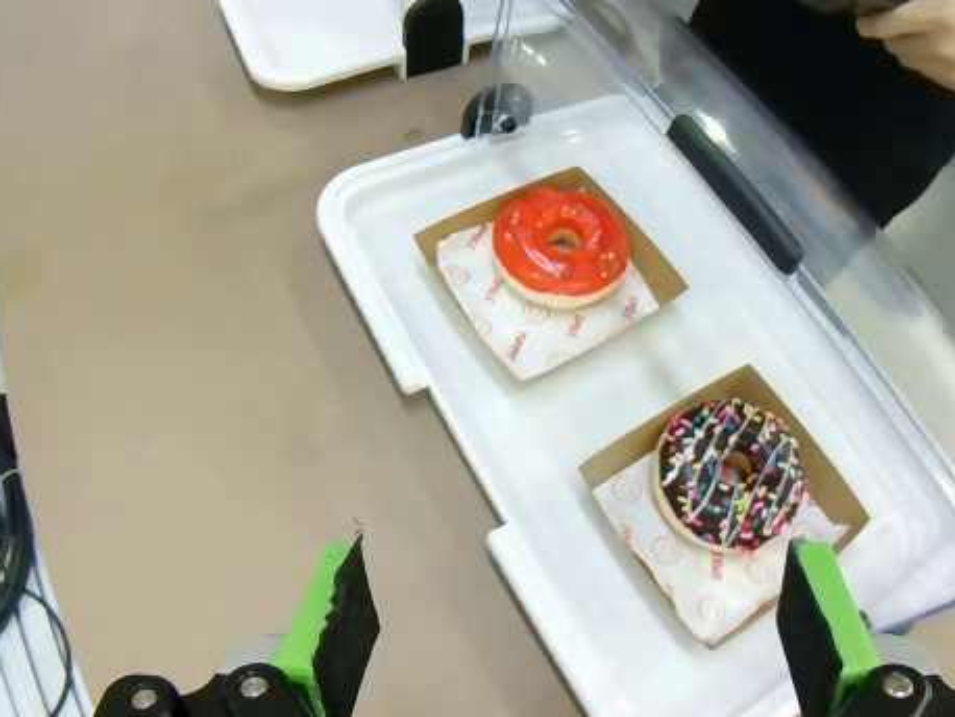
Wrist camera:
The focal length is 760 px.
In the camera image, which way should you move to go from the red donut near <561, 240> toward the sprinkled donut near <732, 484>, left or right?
right

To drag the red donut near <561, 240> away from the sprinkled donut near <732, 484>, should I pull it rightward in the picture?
no

